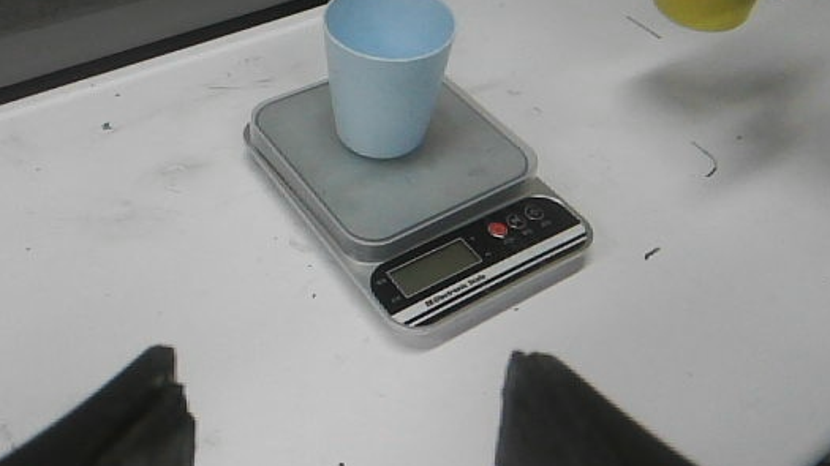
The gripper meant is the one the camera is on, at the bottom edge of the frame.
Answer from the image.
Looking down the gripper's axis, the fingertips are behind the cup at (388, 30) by thirty-eight centimetres.
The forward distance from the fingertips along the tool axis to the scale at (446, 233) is thirty-three centimetres.
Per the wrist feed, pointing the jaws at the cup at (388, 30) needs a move up.
